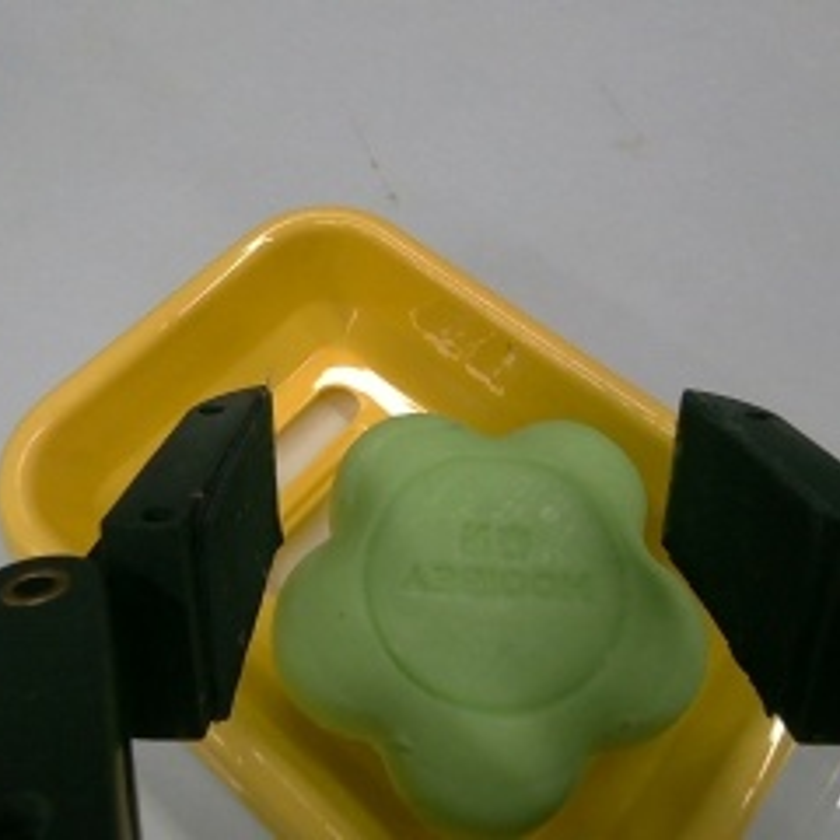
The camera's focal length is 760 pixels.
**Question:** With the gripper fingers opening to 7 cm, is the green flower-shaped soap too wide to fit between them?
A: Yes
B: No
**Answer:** B

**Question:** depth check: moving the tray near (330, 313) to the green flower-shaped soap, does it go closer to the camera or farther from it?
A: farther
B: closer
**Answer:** B

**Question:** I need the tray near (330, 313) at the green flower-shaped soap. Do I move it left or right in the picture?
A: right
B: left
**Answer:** A

